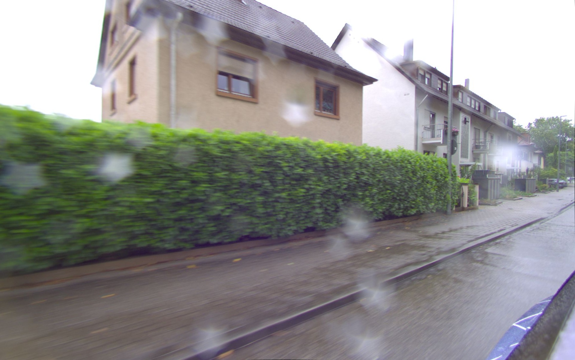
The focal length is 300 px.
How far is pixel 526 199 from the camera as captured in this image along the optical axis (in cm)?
1912

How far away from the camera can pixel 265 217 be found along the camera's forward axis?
5898 millimetres

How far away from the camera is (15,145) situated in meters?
3.49

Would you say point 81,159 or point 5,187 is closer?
point 5,187

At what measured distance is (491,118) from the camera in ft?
94.6

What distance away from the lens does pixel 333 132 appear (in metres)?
14.1

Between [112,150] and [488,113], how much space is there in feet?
119

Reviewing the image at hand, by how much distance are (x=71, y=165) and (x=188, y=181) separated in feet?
5.08

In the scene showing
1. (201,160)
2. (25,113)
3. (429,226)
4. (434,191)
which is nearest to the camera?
(25,113)

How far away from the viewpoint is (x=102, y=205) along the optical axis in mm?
3976

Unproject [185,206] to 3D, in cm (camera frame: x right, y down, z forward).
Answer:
(-158, 47, 479)

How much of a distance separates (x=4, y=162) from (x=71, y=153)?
650 mm

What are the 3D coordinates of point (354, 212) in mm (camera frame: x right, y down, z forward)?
(1794, 868, 7511)

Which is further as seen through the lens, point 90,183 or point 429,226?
point 429,226

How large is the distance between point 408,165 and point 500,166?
3363 centimetres

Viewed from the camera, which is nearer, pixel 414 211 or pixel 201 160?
pixel 201 160

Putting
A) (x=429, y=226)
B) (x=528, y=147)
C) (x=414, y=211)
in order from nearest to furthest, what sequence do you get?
(x=429, y=226)
(x=414, y=211)
(x=528, y=147)

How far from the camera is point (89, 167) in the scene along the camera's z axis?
3.94 metres

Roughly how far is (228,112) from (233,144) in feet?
17.7

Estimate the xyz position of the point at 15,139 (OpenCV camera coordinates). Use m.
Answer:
(-3.18, -0.42, 3.52)

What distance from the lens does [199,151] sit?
4.97 m

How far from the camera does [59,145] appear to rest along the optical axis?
12.5 ft

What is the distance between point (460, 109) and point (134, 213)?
26.2m
